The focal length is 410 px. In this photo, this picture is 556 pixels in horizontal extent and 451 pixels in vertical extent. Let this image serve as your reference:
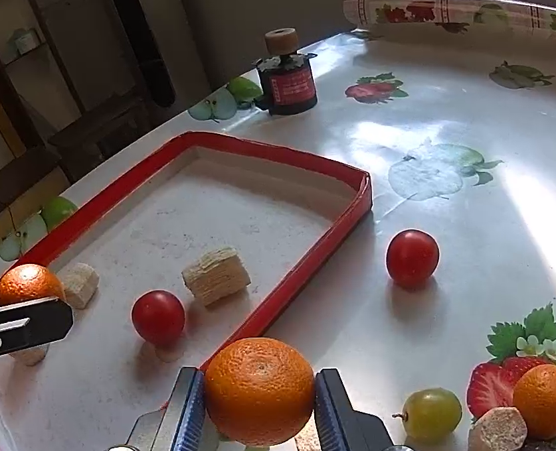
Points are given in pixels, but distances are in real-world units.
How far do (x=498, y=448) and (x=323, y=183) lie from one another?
223 millimetres

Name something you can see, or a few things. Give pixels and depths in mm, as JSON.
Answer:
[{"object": "red tomato", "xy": [158, 317], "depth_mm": 224}, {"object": "table", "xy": [545, 241], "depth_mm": 236}, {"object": "green grape", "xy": [431, 413], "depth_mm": 156}]

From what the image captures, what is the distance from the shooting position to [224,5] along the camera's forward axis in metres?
1.817

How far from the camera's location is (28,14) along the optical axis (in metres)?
1.527

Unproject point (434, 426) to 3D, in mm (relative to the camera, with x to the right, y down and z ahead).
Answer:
(70, 86, 154)

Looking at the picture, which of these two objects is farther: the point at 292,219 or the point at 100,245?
the point at 100,245

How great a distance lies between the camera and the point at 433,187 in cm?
30.1

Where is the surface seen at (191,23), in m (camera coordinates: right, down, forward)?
(-0.455, -1.128, 2.031)

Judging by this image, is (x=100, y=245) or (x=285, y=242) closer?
(x=285, y=242)

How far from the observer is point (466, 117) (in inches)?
14.61

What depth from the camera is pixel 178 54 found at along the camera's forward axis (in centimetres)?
189.7

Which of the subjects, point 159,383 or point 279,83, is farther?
point 279,83

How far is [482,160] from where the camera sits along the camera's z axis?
314 mm

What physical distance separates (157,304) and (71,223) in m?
0.153

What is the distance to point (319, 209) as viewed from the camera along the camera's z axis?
30.3 cm

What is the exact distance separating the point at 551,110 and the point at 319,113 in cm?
26.0

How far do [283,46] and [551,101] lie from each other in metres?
0.305

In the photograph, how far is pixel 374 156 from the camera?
1.135 feet
